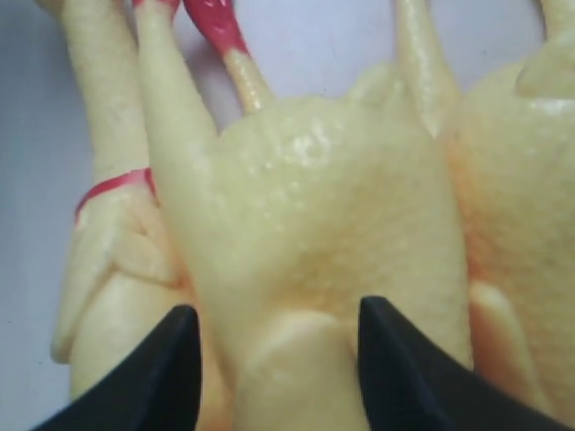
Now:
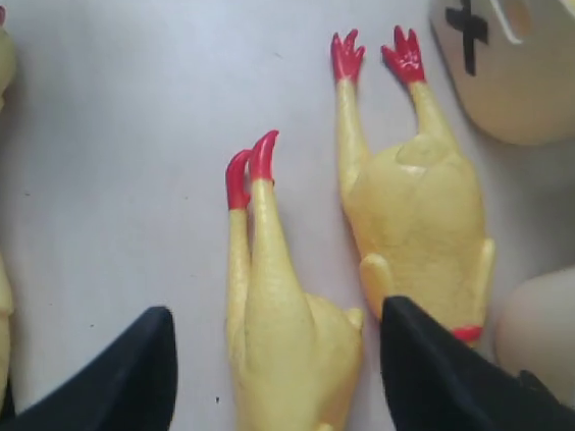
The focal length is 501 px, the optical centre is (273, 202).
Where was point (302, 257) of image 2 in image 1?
hidden
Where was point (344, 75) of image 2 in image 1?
out of view
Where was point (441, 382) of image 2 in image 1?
on the gripper
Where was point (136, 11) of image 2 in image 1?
out of view
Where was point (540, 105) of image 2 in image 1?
out of view
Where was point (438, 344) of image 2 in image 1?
on the gripper
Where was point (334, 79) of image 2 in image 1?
out of view
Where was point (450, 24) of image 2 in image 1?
out of view
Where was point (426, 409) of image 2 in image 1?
on the gripper
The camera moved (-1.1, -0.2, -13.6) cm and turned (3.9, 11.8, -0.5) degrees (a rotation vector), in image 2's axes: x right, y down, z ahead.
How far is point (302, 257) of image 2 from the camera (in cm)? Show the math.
In image 1: hidden, so can't triangulate
Depth by eye ≈ 33.9 cm
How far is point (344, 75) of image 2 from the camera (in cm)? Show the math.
In image 1: out of view, so can't triangulate
Depth by eye ≈ 36.6 cm
